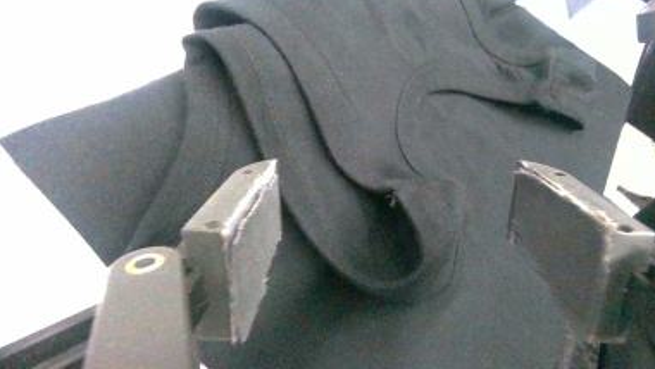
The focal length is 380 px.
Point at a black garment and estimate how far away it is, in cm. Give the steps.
Location: (374, 73)
Endpoints: (18, 161), (609, 161)
Size in pixels = 609 - 18 = 591 px
True size: about 32.2 cm
Depth = focal length * true size / size in pixels = 380 * 32.2 / 591 = 20.7 cm
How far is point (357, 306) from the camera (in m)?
0.15
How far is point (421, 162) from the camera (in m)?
0.20
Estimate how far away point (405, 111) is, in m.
0.21
